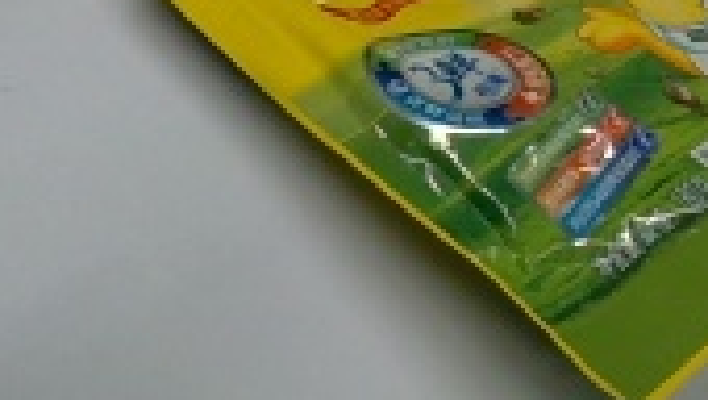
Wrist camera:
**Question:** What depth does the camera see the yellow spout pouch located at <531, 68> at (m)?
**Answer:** 0.211

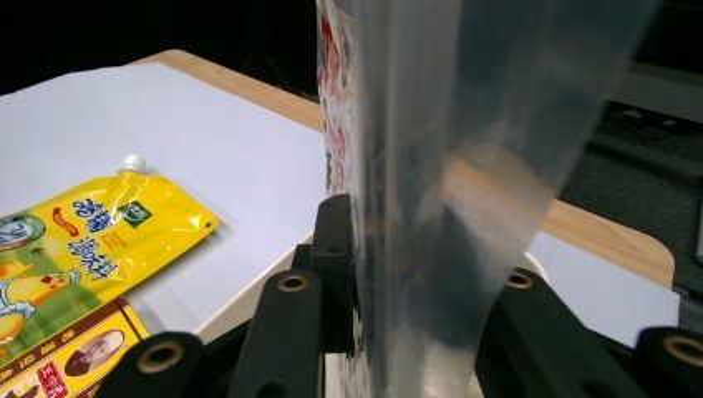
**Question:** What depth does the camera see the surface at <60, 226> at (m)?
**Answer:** 0.307

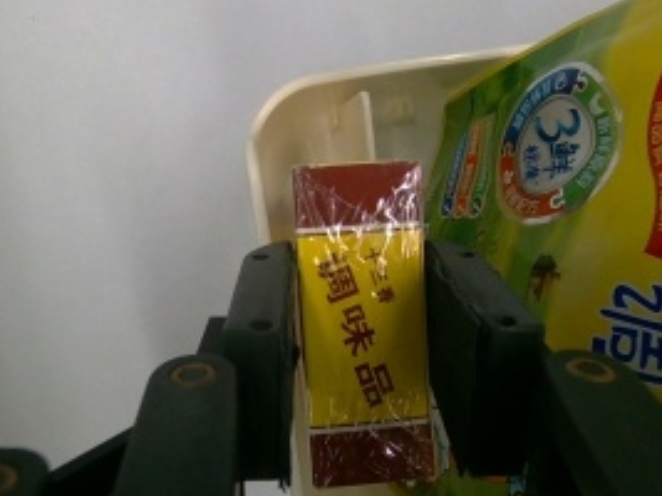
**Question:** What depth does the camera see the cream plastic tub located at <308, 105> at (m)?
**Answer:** 0.175

